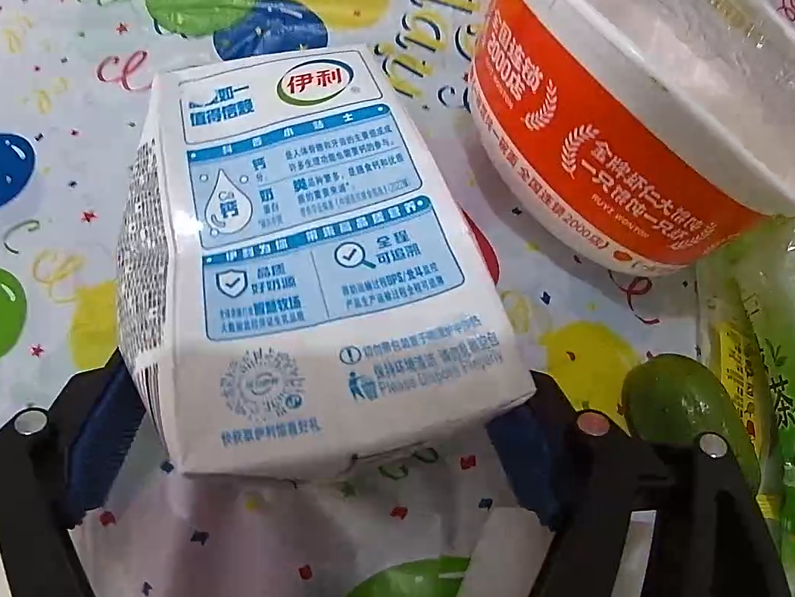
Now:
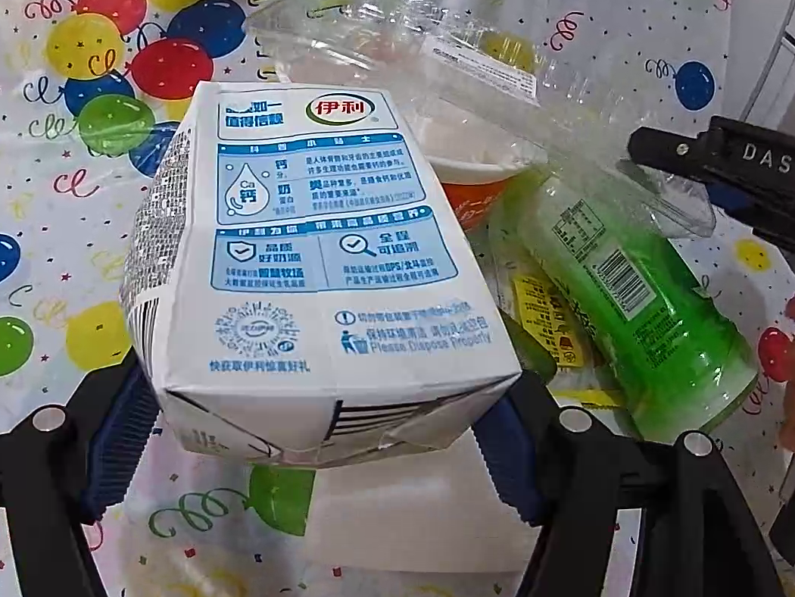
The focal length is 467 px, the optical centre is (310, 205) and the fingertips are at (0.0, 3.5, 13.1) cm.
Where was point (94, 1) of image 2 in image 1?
out of view
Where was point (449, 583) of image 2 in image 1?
out of view
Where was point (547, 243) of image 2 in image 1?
[784, 297]
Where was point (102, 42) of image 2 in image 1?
out of view
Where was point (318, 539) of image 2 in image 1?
out of view
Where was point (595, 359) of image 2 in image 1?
[770, 451]
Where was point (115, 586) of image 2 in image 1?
out of view
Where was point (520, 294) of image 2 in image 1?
[724, 354]
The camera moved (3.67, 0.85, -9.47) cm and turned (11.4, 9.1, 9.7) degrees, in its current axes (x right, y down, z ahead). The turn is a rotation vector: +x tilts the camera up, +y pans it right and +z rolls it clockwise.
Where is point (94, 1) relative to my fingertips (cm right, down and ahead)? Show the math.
Match in image 1: out of view, so can't triangulate
Depth: about 25.3 cm
Right of the camera: about -13.8 cm
Down from the camera: about -13.0 cm
From the fingertips = (right, down, depth) - fingertips = (-13.8, -13.0, 25.3) - (0.0, 3.5, 13.1) = (-13.8, -16.5, 12.2) cm
Between the fingers? no
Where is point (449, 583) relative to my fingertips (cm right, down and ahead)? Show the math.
Match in image 1: out of view, so can't triangulate
Depth: about 12.4 cm
Right of the camera: about 5.1 cm
Down from the camera: about 13.9 cm
From the fingertips = (right, down, depth) - fingertips = (5.1, 13.9, 12.4) - (0.0, 3.5, 13.1) = (5.1, 10.4, -0.7) cm
Between the fingers? no
